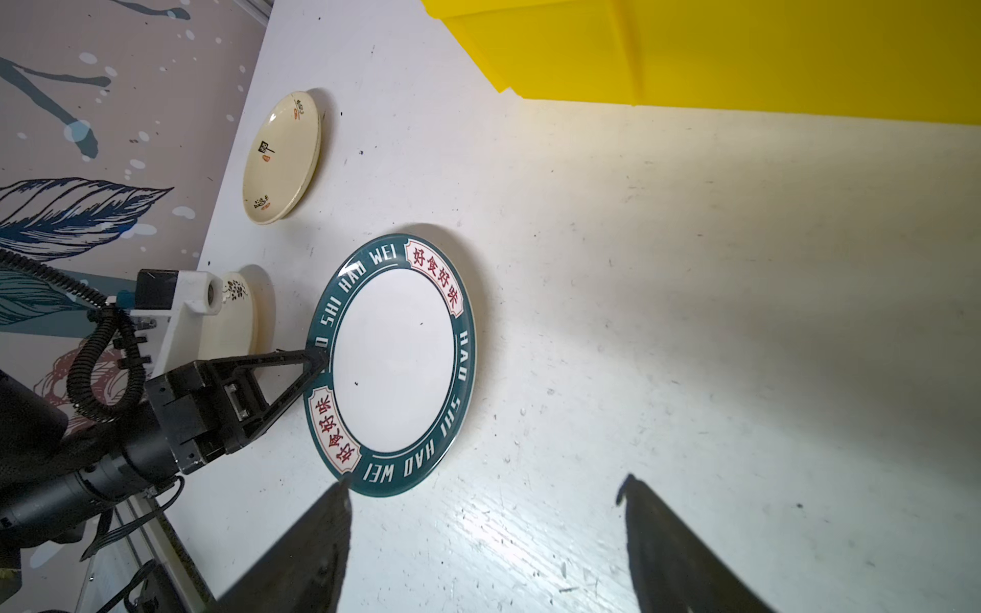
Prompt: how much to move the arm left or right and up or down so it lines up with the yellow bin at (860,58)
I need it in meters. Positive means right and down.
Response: +0.137, -0.106

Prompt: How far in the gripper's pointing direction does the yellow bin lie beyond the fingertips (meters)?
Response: 0.090

